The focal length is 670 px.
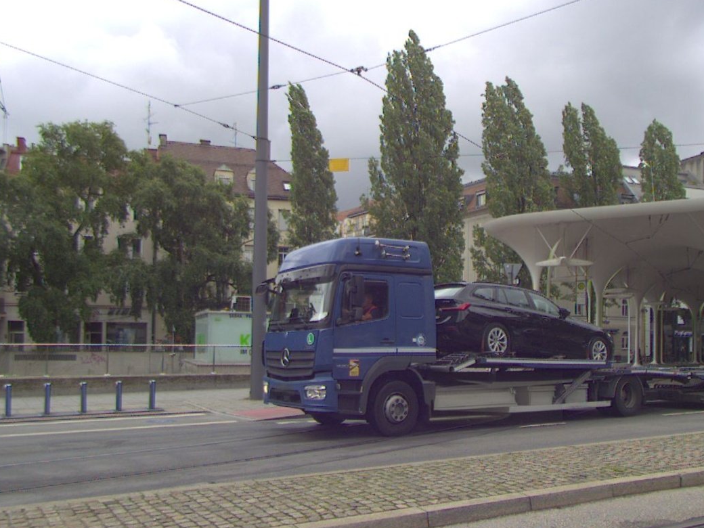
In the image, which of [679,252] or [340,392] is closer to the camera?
[340,392]

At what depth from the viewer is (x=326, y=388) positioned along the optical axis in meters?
10.4

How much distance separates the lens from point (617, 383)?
1340 centimetres

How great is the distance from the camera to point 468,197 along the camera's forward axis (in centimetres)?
7683

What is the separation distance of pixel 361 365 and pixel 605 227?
87.1ft

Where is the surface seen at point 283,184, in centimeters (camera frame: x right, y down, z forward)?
(-684, -761, 6778)

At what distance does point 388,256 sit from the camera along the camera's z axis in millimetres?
10673

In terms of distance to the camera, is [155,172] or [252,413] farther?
[155,172]

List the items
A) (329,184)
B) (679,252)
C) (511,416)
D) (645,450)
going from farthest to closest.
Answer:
(329,184) → (679,252) → (511,416) → (645,450)

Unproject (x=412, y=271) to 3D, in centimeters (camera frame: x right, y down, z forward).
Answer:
(98, 11, 1080)

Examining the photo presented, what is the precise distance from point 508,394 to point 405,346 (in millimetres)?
2531

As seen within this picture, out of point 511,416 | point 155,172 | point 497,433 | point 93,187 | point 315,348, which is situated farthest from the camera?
point 93,187

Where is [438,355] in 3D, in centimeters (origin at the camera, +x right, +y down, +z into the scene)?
(146, 148, 1107)

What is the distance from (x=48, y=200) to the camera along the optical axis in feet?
152

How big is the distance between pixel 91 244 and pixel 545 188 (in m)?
41.0

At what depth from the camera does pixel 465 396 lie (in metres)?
11.9

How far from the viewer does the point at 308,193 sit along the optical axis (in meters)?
60.5

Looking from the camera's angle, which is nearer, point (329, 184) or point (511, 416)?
point (511, 416)

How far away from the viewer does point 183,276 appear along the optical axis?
49.3m

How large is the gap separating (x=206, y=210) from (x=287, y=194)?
9868 millimetres

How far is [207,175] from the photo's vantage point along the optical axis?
55.3 metres

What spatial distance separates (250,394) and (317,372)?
5312mm

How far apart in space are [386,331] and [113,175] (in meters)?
44.7
